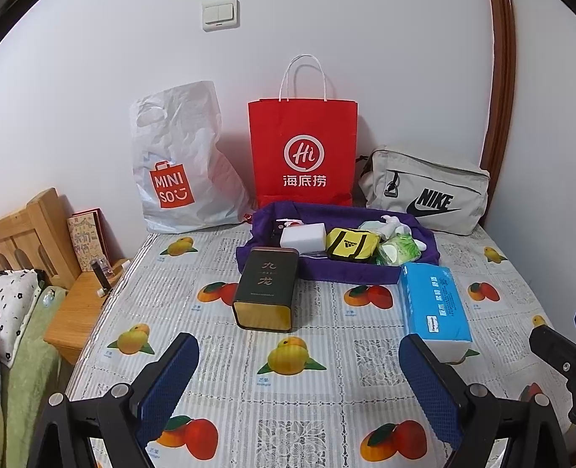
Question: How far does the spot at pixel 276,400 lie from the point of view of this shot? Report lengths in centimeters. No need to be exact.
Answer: 26

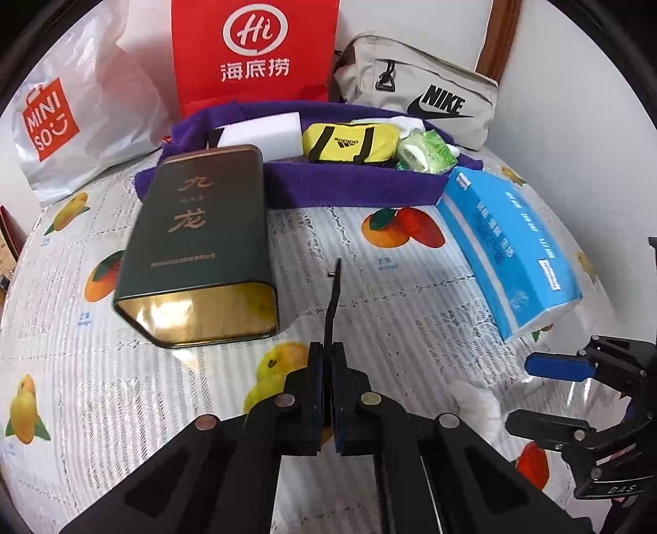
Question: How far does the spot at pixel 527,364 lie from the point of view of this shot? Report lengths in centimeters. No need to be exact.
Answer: 13

